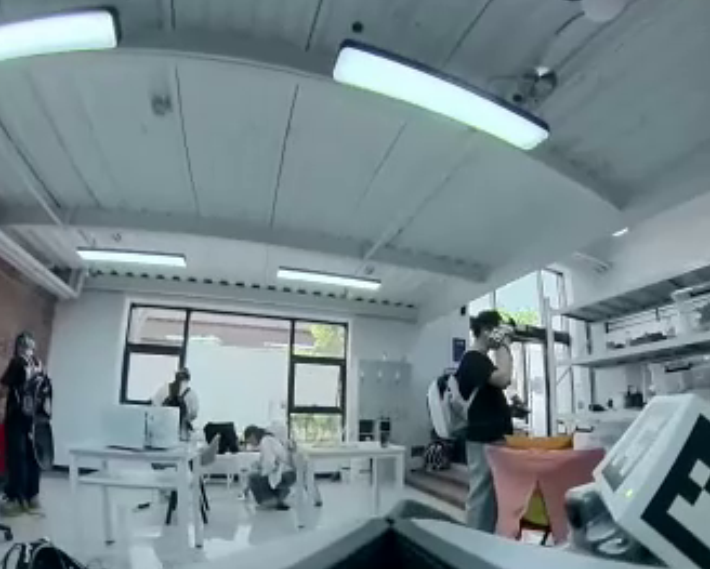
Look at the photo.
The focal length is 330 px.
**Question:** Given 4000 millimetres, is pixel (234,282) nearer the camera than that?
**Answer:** no

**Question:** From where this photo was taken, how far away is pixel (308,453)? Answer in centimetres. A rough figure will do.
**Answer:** 217

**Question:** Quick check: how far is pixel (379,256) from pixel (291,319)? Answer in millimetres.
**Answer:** 1940

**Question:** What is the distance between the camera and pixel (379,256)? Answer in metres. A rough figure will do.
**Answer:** 3.74

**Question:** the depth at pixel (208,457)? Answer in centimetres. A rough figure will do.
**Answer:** 262

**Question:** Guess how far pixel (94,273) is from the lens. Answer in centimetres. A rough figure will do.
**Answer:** 424

